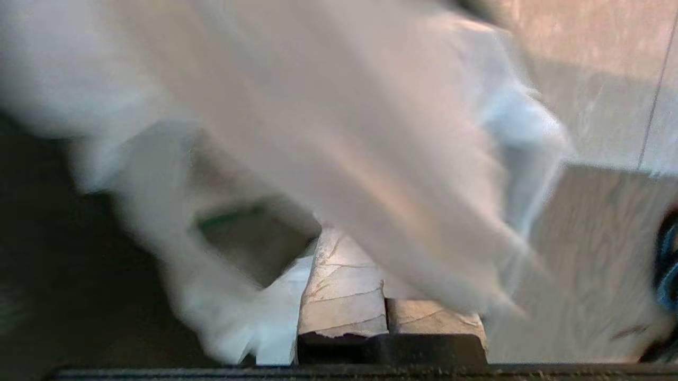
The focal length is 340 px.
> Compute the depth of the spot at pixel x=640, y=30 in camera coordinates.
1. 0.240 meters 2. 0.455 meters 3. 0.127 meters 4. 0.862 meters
2.
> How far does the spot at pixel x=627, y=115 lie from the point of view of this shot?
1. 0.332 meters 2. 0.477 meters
2.
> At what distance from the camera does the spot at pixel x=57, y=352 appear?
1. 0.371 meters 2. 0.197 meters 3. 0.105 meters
1.
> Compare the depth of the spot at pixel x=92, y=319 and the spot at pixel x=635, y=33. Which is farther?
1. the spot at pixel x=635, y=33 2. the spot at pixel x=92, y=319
1.
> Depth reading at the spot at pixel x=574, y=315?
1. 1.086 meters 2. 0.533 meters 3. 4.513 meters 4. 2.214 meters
2.
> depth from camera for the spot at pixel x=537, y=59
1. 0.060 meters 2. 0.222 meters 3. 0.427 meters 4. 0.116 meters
3.
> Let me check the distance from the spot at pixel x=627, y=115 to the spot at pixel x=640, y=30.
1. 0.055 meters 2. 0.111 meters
2.
